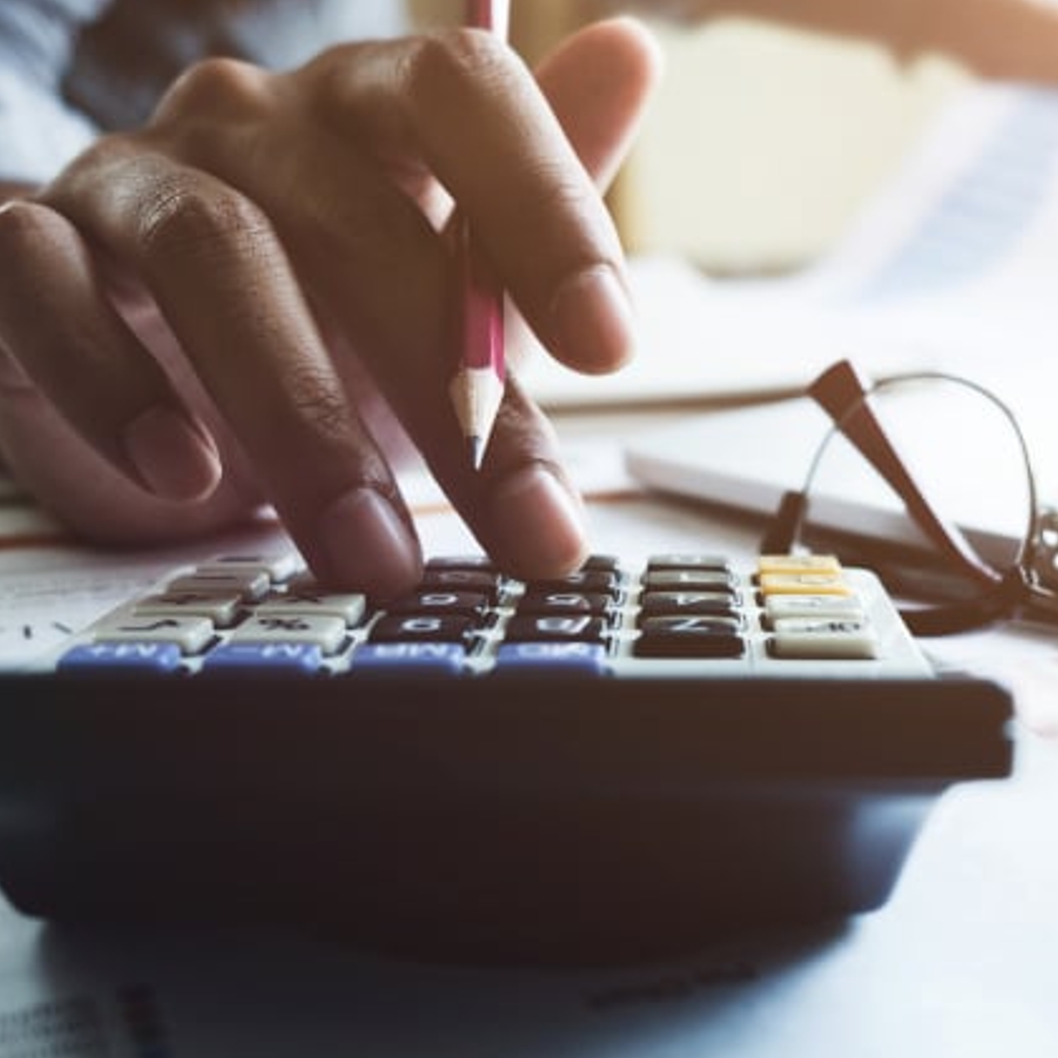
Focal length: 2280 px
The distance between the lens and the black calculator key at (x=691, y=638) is 27.5 centimetres.
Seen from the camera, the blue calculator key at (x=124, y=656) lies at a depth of 25.8 centimetres.
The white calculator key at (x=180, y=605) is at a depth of 28.6 centimetres.
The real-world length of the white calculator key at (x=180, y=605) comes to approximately 1.8 centimetres.
